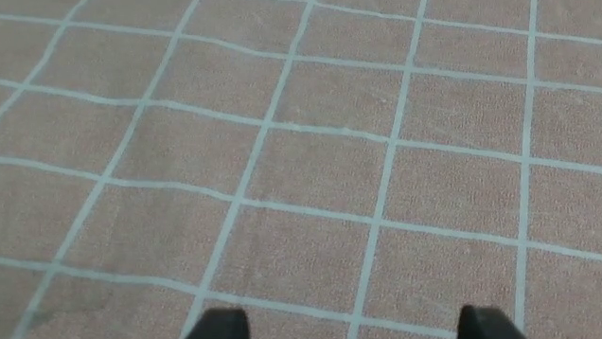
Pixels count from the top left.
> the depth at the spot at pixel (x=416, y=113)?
31 cm
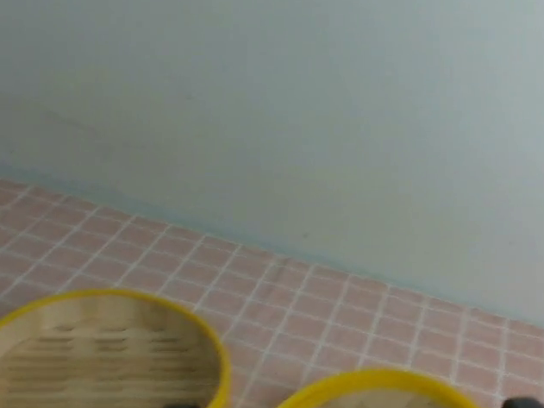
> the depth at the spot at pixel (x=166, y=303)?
78 cm
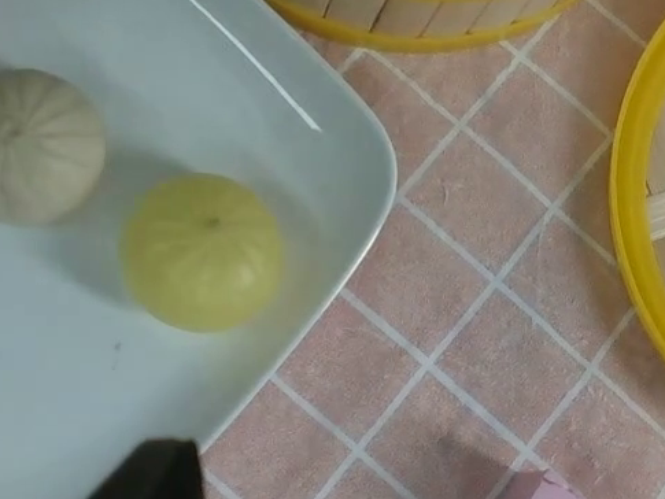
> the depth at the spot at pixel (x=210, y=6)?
46 cm
